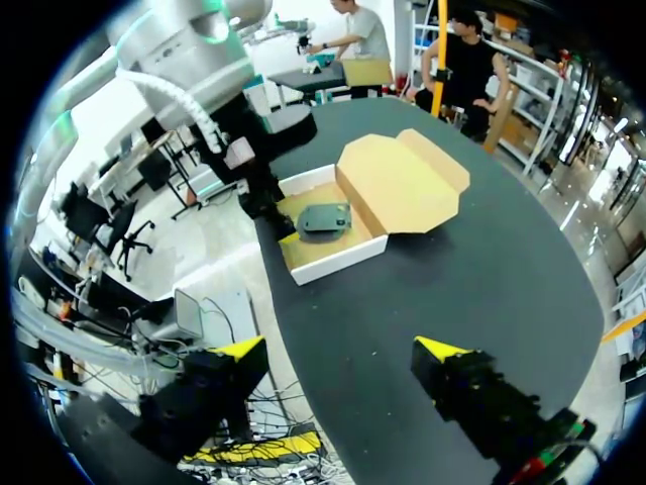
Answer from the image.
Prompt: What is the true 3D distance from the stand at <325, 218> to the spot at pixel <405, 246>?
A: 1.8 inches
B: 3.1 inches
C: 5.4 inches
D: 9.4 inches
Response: C: 5.4 inches

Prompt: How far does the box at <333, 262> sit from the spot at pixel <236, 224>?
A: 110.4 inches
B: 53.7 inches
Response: B: 53.7 inches

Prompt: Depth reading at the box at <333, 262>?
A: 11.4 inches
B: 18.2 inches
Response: A: 11.4 inches

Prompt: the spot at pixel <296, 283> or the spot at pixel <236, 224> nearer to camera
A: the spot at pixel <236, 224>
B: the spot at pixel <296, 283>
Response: B: the spot at pixel <296, 283>

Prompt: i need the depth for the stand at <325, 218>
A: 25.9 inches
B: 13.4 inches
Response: B: 13.4 inches

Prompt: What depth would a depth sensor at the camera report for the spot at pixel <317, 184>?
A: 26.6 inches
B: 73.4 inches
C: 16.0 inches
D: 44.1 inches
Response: C: 16.0 inches

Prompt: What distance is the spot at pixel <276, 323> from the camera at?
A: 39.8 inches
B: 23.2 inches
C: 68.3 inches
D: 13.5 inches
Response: A: 39.8 inches

